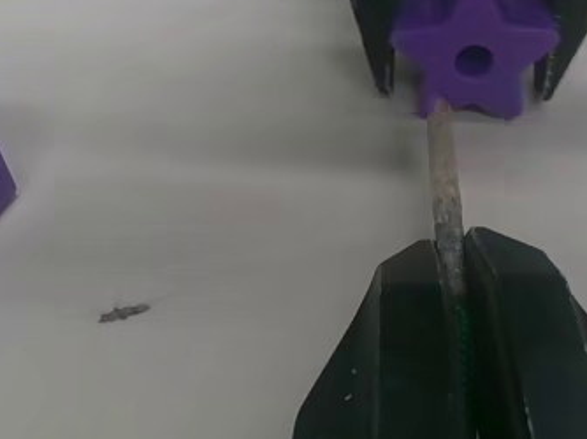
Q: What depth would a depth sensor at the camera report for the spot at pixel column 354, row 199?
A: 12.9 cm.
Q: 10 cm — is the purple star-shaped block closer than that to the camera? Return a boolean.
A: false
